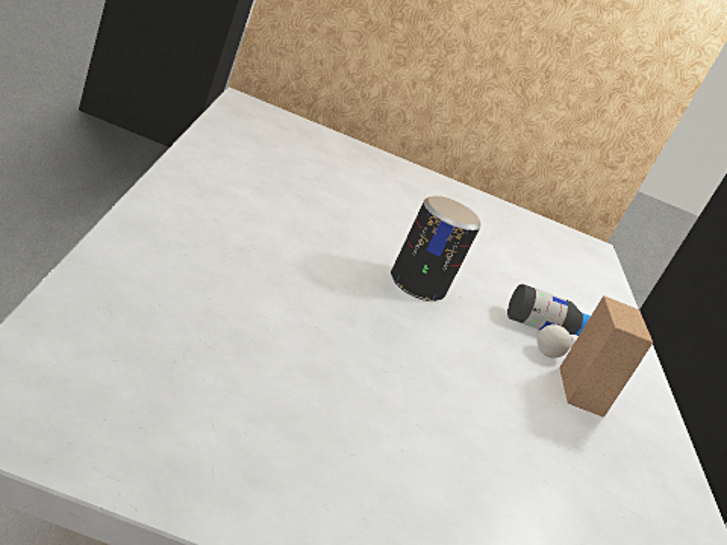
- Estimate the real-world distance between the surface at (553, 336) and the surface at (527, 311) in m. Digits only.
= 0.058
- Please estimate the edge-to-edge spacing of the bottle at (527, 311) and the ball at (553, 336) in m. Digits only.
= 0.020
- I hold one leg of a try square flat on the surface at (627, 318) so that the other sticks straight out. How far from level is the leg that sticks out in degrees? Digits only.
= 90
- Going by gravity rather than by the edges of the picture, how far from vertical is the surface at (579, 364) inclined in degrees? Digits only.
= 0
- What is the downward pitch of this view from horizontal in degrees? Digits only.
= 26
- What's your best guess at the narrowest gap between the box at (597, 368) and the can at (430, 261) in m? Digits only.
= 0.159
